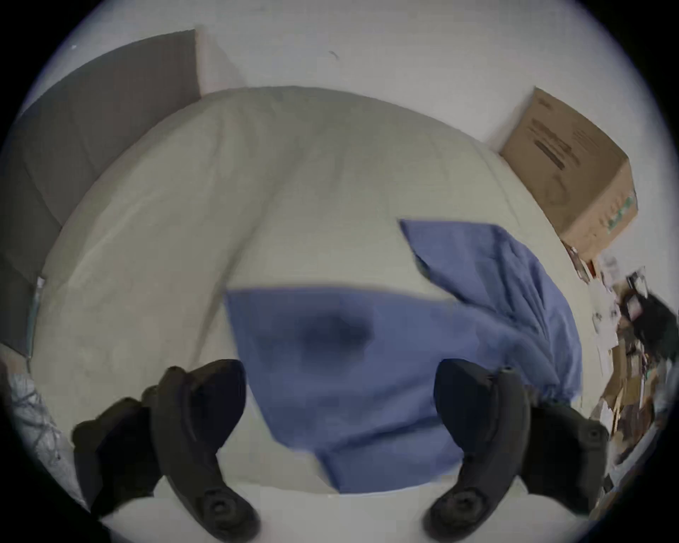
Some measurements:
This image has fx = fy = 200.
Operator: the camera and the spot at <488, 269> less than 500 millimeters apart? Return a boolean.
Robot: true
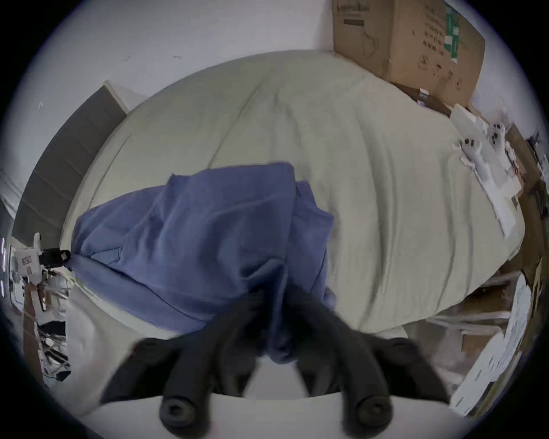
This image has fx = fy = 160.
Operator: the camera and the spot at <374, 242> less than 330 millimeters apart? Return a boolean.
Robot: true
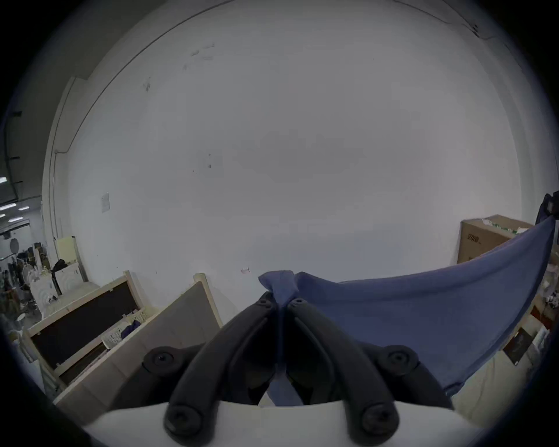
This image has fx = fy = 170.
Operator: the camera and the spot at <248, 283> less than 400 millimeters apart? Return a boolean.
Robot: false
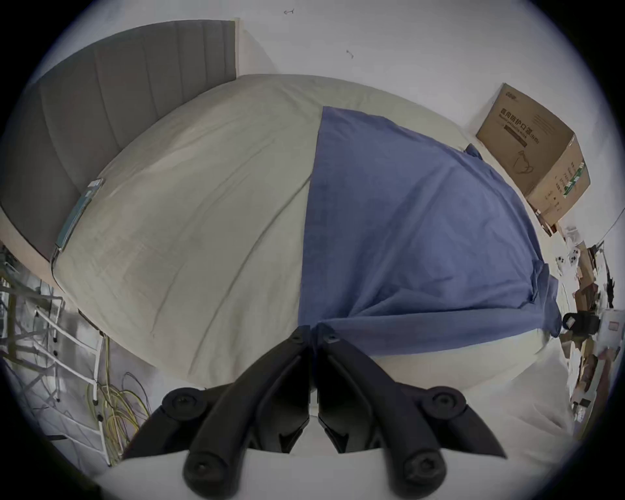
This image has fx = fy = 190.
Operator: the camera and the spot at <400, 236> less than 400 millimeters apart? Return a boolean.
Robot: true
